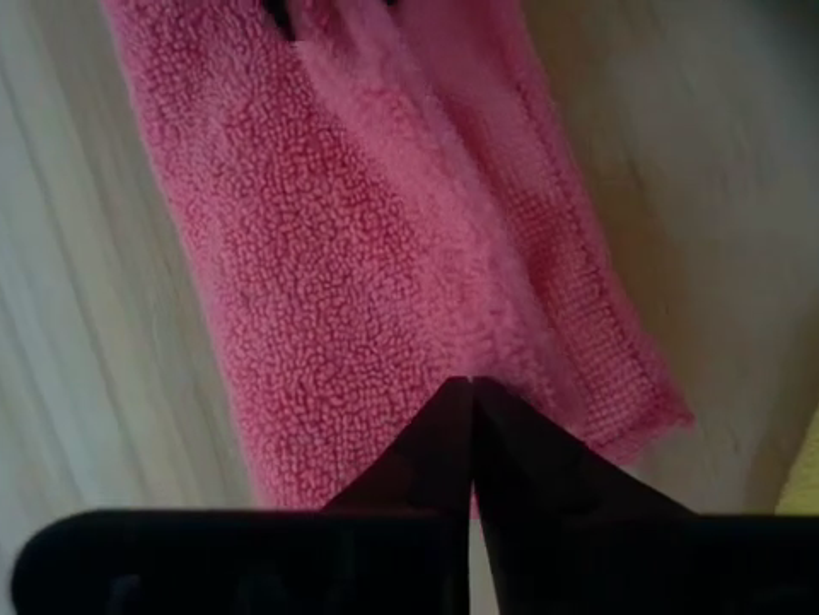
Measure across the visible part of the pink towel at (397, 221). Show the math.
True size ≈ 9.4 cm
Opposite edges: (197, 286), (576, 164)
Size in the image = √((576 − 197)² + (286 − 164)²) = 398 px
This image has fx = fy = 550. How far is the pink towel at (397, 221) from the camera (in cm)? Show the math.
Depth = focal length × true size ÷ size in the image = 550 × 9.4 ÷ 398 = 13.0 cm
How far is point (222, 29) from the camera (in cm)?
12.9
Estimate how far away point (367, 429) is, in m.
0.128
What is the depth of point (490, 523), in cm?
8.6
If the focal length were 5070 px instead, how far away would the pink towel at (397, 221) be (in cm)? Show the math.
Depth = focal length × true size ÷ size in the image = 5070 × 9.4 ÷ 398 = 119.7 cm
